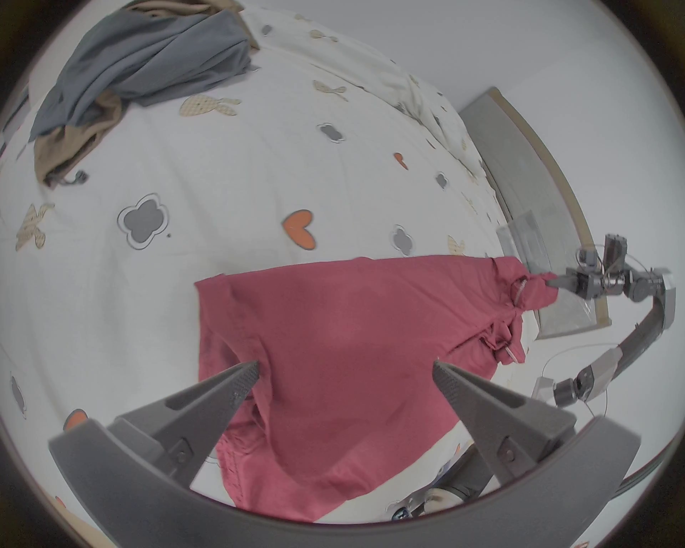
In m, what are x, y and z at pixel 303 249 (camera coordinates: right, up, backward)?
(-0.035, 0.023, -0.165)

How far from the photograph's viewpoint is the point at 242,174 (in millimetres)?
153

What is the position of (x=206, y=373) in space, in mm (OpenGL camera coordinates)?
(-89, -65, -96)

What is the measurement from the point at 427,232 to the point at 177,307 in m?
0.32

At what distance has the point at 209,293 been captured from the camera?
105 mm

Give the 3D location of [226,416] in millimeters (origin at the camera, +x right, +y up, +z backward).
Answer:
(-51, -62, -60)

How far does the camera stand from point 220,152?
0.477 feet

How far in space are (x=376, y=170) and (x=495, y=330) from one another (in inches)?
13.80

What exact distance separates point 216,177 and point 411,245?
0.804 feet

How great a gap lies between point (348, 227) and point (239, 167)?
13.0 centimetres

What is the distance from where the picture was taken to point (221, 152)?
146 millimetres

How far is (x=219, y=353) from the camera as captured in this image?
0.338 feet

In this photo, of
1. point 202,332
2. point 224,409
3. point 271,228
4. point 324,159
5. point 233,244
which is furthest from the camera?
point 324,159

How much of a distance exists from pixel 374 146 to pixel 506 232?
581 millimetres

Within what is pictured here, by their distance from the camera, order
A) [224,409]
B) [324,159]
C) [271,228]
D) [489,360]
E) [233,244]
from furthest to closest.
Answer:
[489,360], [324,159], [271,228], [233,244], [224,409]

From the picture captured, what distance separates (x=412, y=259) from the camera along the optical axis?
22.3 cm

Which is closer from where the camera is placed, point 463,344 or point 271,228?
point 271,228

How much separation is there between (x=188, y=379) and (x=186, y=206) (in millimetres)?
133

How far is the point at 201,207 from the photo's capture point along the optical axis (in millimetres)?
127

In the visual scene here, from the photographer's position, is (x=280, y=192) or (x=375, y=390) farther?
(x=280, y=192)

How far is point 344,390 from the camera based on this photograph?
125 mm

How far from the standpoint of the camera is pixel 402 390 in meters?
0.15

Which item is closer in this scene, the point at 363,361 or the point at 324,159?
the point at 363,361
